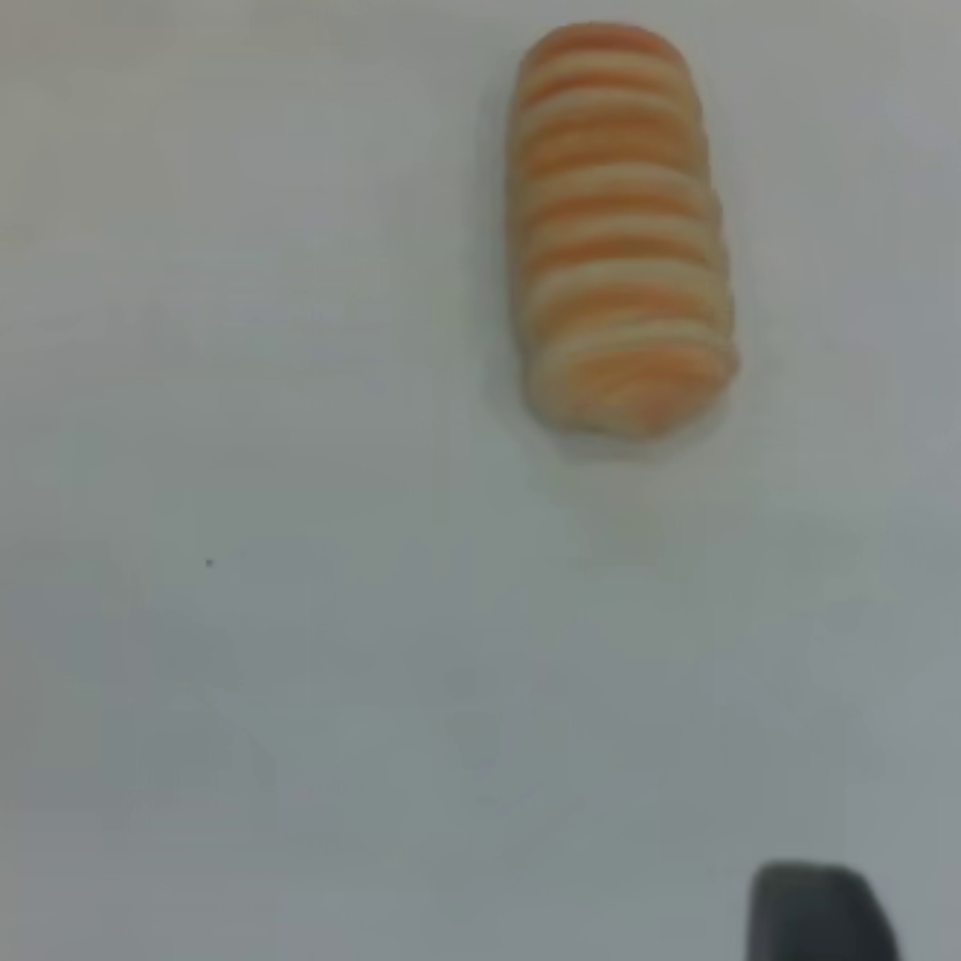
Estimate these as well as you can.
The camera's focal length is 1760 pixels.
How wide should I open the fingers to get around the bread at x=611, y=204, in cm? 6.0 cm
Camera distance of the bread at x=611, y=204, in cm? 50.6 cm
